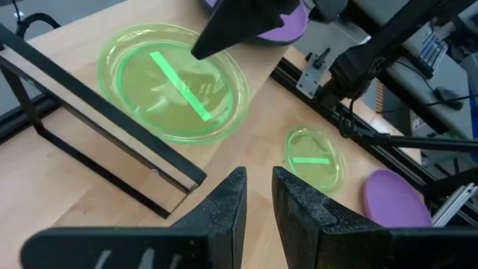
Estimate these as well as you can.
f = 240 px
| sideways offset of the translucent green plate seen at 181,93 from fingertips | Left by 7 centimeters |
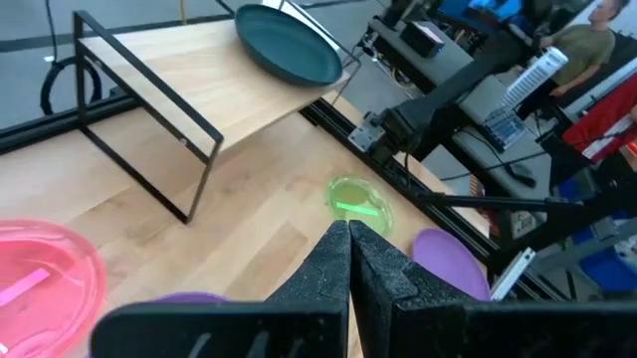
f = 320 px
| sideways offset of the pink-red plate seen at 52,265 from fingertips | Left by 29 centimeters |
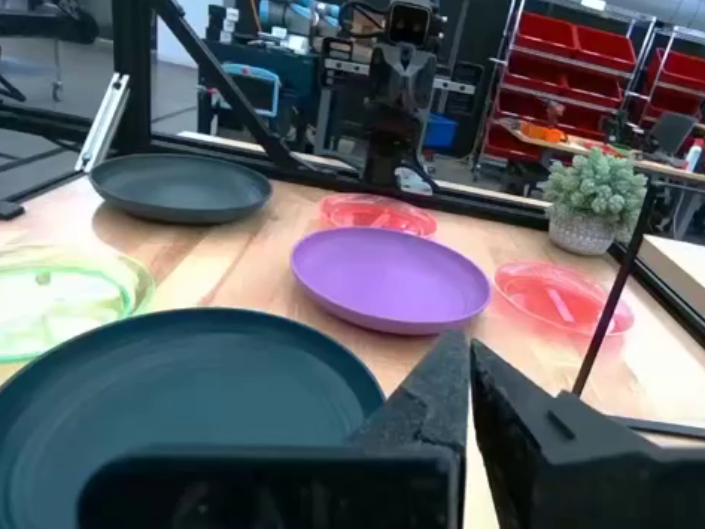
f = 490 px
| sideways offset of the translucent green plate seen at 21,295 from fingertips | Left by 30 centimeters |
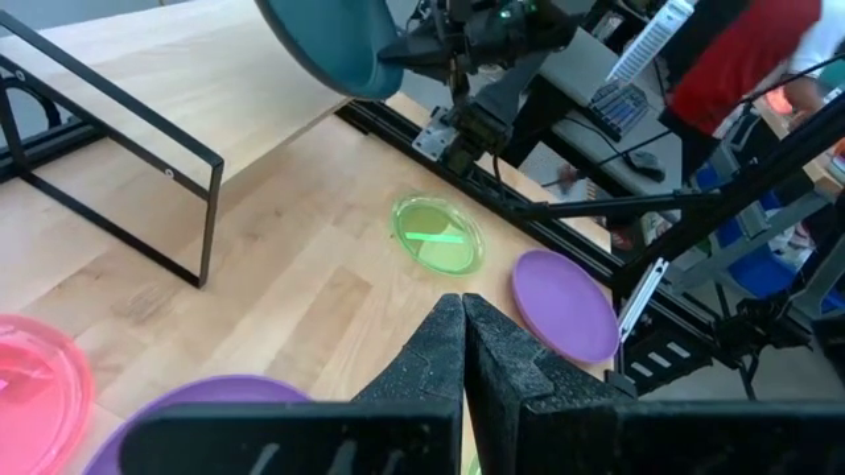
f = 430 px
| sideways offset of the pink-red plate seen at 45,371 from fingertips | Left by 30 centimeters |
